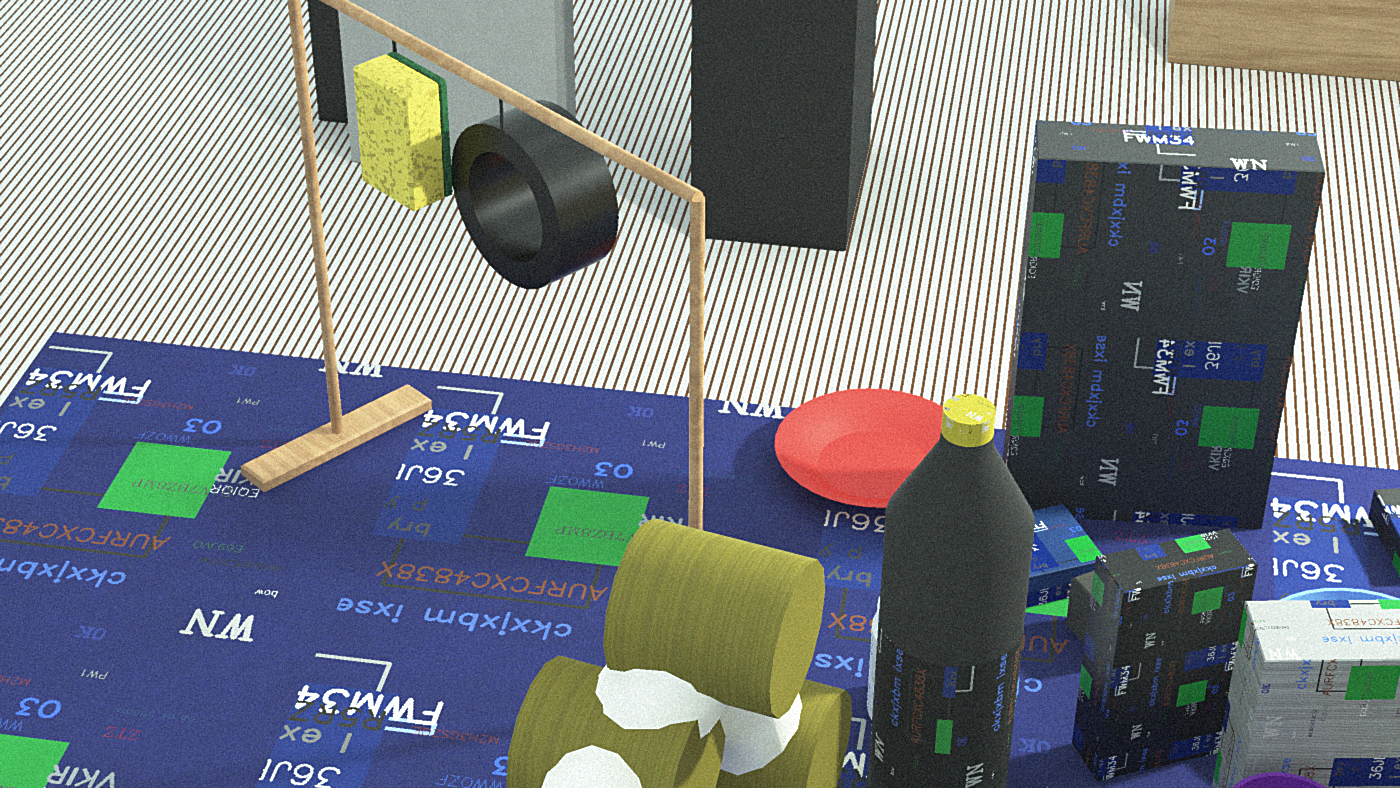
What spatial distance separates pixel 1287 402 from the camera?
3.049 metres

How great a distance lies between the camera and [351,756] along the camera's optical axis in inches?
61.71

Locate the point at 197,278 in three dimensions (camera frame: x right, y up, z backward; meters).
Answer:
(-0.692, 0.159, -3.276)

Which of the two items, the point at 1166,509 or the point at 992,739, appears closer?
the point at 992,739

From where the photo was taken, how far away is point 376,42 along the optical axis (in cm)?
341.4

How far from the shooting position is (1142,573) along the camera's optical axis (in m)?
1.475

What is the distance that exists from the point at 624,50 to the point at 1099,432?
2.230m

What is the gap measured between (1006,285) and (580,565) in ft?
5.403

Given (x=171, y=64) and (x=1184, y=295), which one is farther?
(x=171, y=64)

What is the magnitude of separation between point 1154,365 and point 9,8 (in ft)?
9.084

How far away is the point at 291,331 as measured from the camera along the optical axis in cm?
317.0

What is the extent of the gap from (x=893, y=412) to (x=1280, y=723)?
0.537 m

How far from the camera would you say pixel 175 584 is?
1.711 metres

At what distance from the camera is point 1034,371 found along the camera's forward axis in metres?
1.706

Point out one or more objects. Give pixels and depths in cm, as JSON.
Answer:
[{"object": "bottle", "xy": [951, 612], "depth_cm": 138.8}, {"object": "plate", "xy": [858, 443], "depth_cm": 184.8}]

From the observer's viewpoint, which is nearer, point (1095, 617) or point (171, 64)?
point (1095, 617)

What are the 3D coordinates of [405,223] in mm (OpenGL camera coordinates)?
(-420, 243, -3399)

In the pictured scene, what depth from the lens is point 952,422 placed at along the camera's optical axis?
53.14 inches
